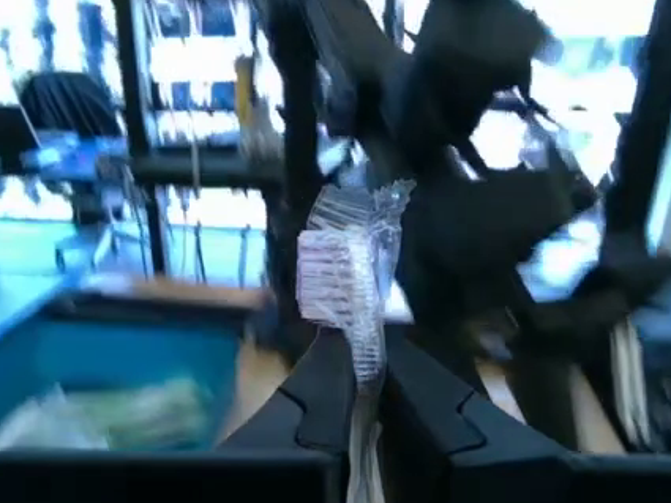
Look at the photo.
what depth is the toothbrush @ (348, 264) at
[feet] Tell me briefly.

0.3 feet from the camera.

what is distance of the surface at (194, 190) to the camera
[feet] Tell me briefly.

Estimated at 3.4 feet.

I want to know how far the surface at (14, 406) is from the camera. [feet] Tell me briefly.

Around 1.7 feet.

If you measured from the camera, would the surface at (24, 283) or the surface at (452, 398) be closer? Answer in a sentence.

The surface at (452, 398) is the nearer one.

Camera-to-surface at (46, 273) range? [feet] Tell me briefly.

Maybe 10.0 feet.

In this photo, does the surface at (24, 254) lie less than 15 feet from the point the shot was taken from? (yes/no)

Yes.

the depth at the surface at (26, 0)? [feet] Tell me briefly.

About 10.5 feet.

